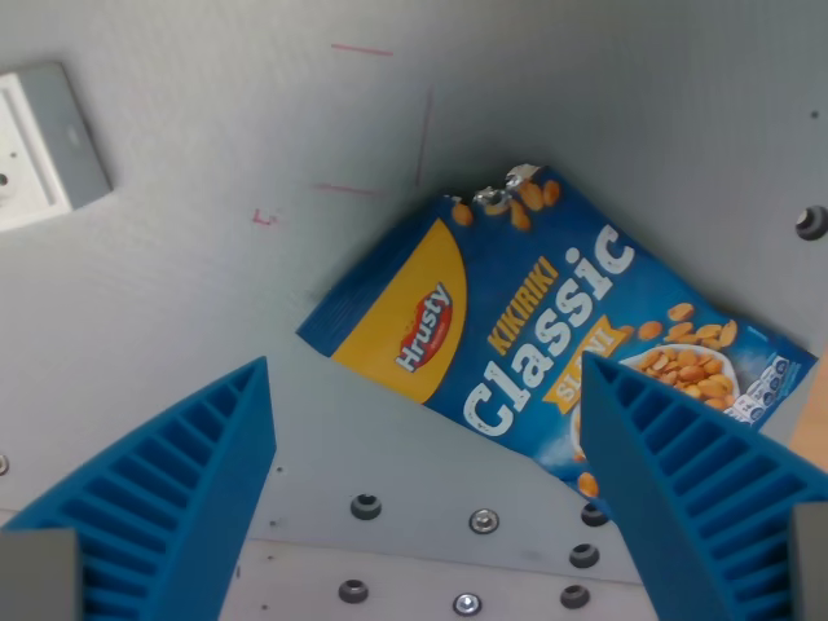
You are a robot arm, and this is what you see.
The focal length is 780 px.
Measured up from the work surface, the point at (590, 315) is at 0.039 m.
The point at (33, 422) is 0.000 m above the work surface.
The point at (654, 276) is 0.046 m above the work surface.
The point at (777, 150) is 0.000 m above the work surface.
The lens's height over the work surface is 0.389 m.
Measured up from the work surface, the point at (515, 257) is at 0.035 m.
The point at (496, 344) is 0.035 m above the work surface.
